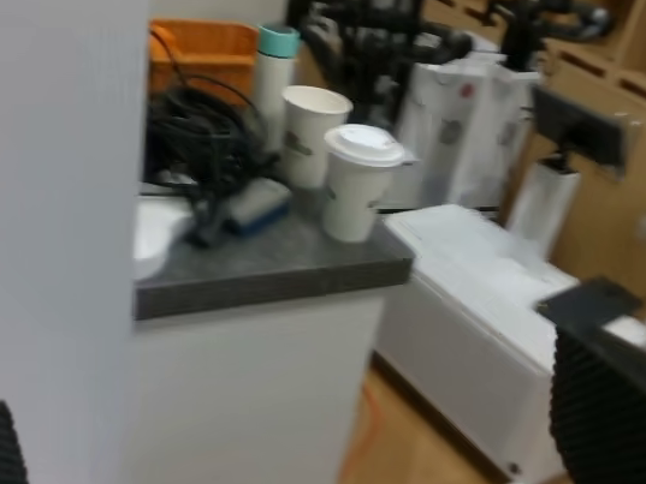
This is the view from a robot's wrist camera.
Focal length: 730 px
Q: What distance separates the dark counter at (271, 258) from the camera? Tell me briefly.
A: Depth: 78.3 cm.
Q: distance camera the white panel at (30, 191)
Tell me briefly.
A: Somewhere near 55.5 cm.
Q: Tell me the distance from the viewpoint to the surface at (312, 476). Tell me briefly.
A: About 100.5 cm.
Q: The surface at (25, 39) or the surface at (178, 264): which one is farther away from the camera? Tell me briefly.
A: The surface at (178, 264), it's more distant.
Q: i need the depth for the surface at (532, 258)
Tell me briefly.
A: That's 178.9 cm.
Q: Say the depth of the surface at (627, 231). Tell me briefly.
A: Looks like 185.6 cm.
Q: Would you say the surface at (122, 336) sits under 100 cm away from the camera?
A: Yes.
